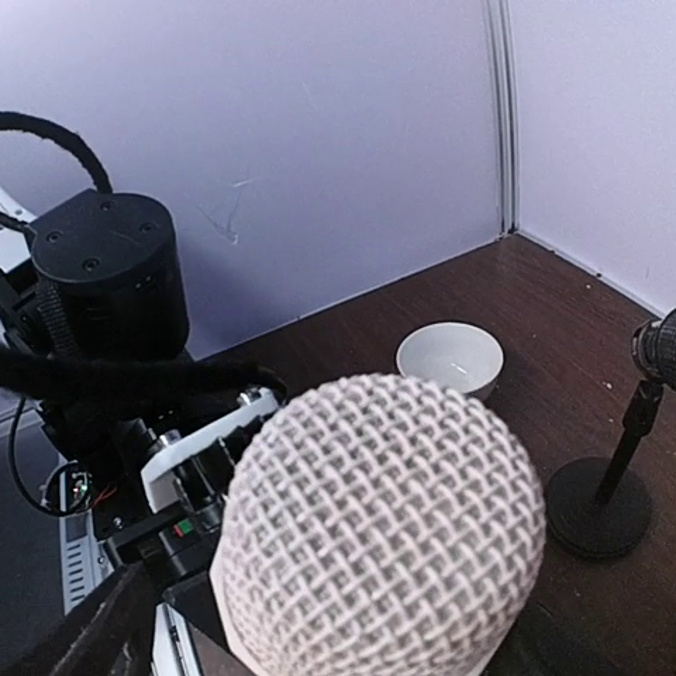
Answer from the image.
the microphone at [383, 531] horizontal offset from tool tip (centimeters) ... right 1.1
